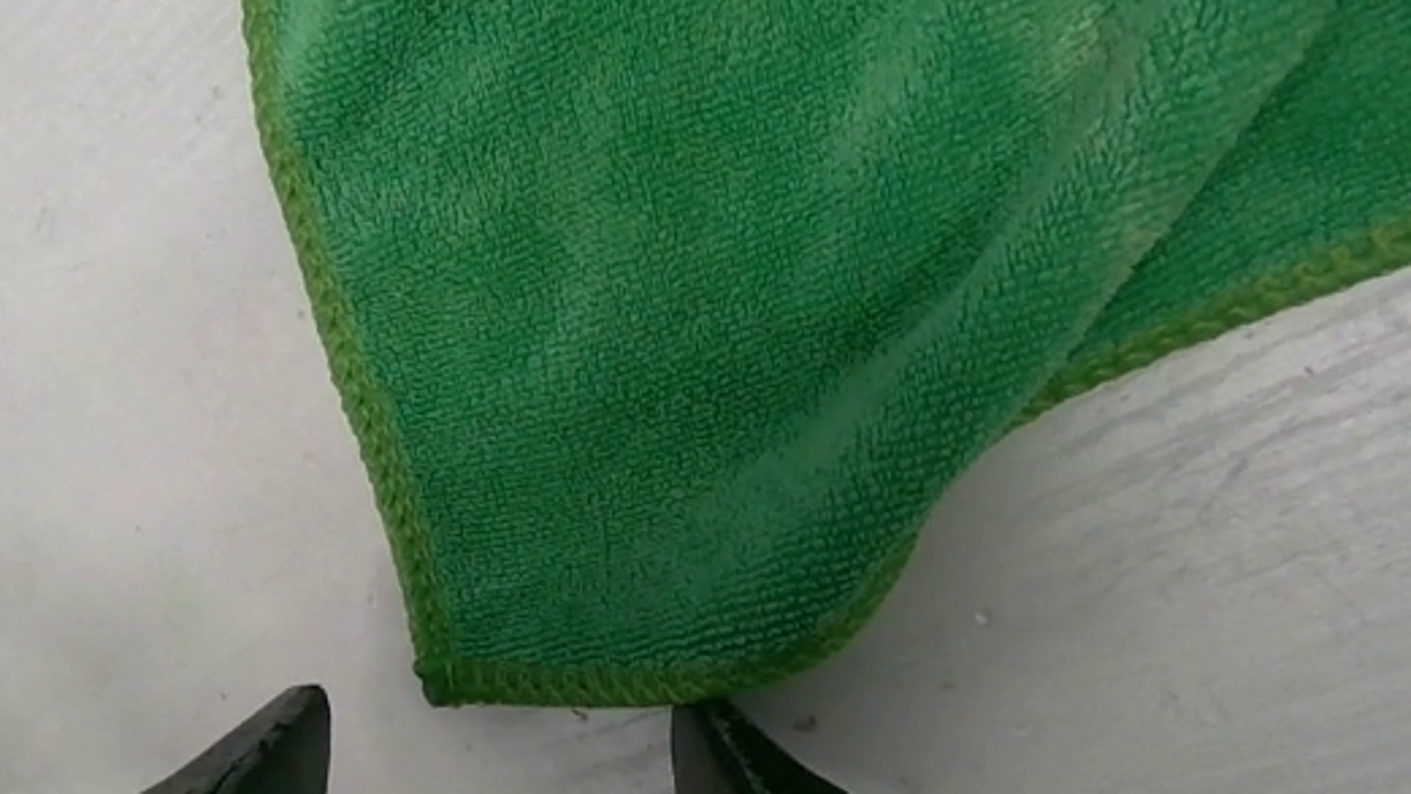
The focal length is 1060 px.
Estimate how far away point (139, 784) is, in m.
0.194
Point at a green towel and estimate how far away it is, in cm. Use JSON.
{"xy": [716, 191], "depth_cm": 12.5}
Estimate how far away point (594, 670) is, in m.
0.144
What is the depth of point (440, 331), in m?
0.143
